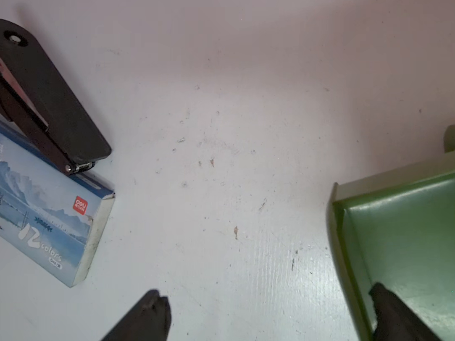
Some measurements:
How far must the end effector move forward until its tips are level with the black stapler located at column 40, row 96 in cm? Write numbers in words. eighteen centimetres
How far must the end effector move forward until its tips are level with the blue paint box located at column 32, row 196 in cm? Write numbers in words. seventeen centimetres
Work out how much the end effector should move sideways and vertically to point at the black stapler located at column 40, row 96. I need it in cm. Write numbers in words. left twenty centimetres, up one centimetre
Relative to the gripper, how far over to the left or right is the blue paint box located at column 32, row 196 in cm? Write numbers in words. left twenty-four centimetres
